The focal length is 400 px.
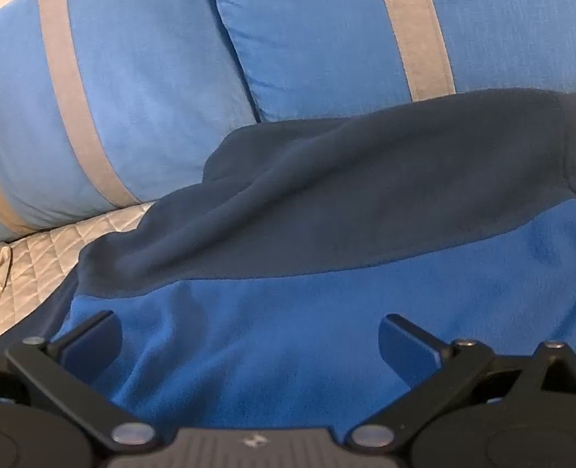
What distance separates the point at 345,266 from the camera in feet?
0.92

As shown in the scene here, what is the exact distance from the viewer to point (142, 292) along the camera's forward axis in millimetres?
293

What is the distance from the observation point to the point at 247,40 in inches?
14.85

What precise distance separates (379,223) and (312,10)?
215mm

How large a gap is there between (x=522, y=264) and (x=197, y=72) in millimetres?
348

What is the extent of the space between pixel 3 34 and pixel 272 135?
0.39 metres

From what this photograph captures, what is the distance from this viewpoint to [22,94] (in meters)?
0.41

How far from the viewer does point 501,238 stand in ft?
0.81

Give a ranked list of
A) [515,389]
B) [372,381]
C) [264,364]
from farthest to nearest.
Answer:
[264,364], [372,381], [515,389]

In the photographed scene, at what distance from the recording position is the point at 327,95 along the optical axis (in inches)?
15.00

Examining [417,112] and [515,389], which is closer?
[515,389]

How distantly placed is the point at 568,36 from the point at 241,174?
0.35 meters

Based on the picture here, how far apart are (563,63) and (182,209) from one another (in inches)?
15.47

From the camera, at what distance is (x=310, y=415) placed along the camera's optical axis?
212 mm

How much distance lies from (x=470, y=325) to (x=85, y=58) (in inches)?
17.64

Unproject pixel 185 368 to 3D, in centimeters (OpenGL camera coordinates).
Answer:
(-7.0, -9.4, -26.6)

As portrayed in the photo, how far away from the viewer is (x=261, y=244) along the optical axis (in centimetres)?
30.0

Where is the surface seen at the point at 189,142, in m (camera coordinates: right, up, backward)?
(-0.104, 0.097, -0.419)

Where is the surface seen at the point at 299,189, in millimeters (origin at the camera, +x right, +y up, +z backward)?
(8, 33, -297)

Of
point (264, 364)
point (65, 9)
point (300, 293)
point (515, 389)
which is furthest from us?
point (65, 9)

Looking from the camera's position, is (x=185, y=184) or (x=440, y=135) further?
(x=185, y=184)

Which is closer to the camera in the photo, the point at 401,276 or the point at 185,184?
the point at 401,276

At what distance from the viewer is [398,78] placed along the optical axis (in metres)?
0.35
